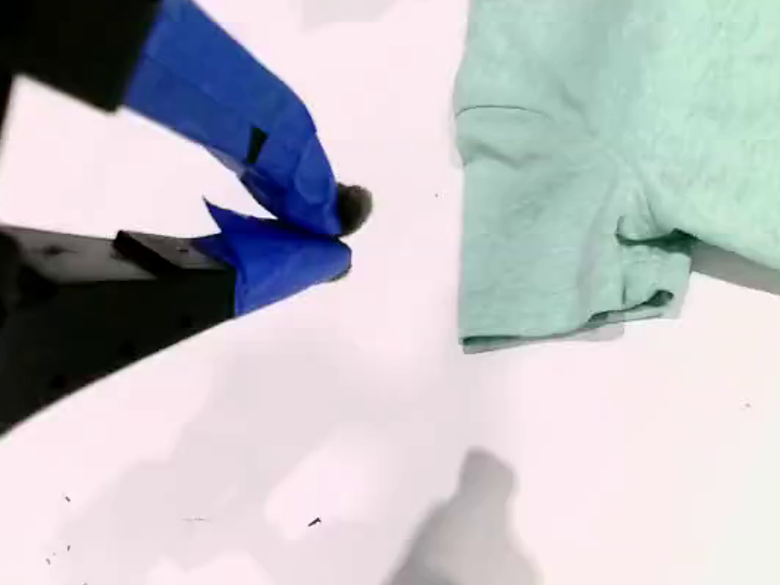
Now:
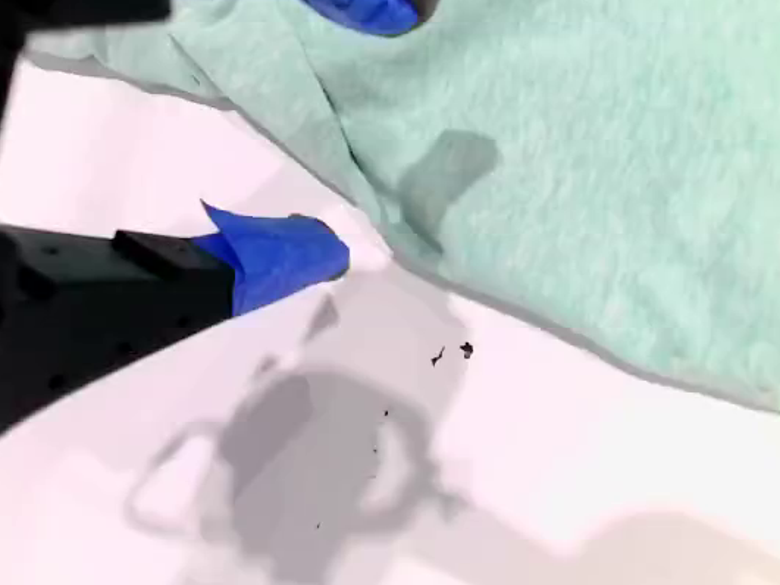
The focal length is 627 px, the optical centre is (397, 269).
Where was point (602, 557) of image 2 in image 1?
out of view
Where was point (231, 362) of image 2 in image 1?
[671, 496]
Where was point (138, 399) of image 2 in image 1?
[544, 522]
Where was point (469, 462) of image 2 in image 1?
out of view
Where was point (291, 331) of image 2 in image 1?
[760, 469]
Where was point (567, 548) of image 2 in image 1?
out of view
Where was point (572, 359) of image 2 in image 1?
out of view
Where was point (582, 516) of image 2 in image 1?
out of view
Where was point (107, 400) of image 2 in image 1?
[503, 518]
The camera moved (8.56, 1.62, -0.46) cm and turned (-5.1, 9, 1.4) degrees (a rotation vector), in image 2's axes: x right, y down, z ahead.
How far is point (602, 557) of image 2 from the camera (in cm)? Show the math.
Same point in image 1: out of view, so can't triangulate
Estimated depth ≈ 12.3 cm
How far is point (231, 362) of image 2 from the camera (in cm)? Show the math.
Same point in image 1: (671, 496)
Lens distortion: too large to triangulate
Estimated depth ≈ 17.0 cm
